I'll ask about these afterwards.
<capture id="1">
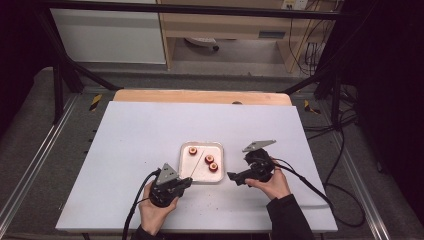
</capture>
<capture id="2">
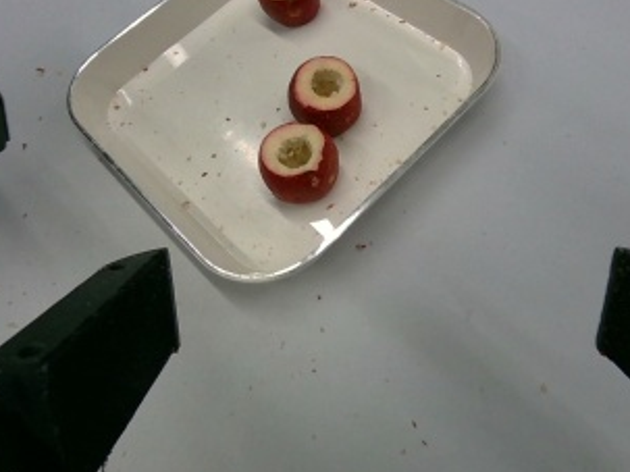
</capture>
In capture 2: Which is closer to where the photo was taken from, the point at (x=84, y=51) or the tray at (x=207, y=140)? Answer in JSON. {"answer": "tray at (x=207, y=140)"}
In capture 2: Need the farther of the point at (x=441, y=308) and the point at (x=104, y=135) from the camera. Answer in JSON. {"answer": "point at (x=104, y=135)"}
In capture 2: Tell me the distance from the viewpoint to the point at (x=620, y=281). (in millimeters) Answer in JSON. {"answer_mm": 82}
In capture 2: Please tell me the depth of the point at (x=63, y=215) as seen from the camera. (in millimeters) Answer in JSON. {"answer_mm": 206}
